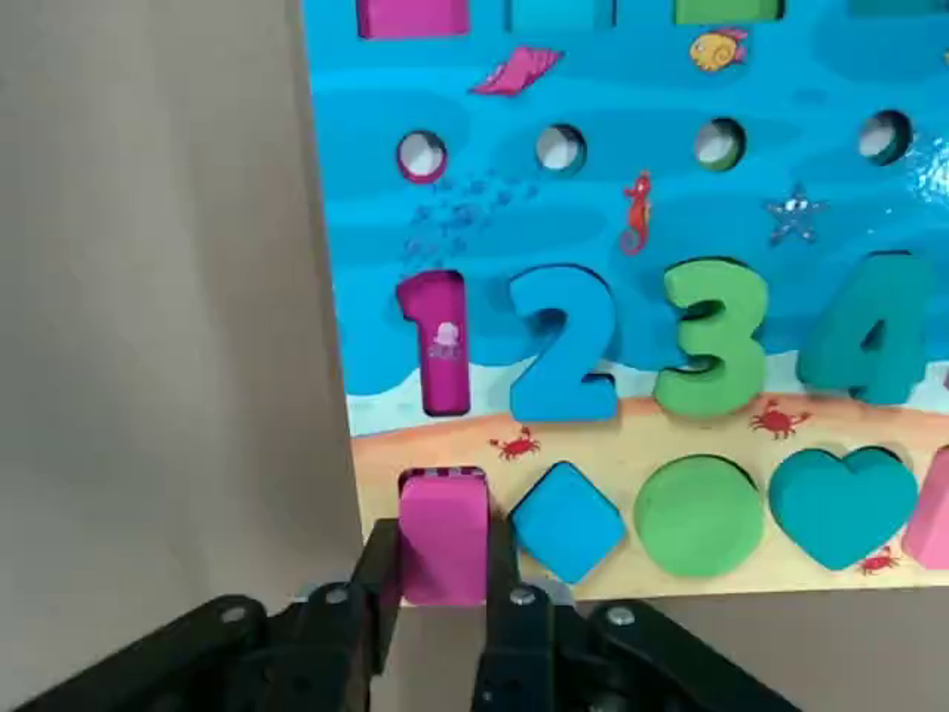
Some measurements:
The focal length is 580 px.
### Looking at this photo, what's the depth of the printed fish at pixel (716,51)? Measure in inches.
5.4 inches

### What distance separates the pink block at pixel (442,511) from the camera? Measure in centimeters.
14.1 centimeters

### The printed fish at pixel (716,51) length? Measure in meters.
0.012 meters

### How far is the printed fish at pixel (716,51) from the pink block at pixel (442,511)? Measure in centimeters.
12.9 centimeters

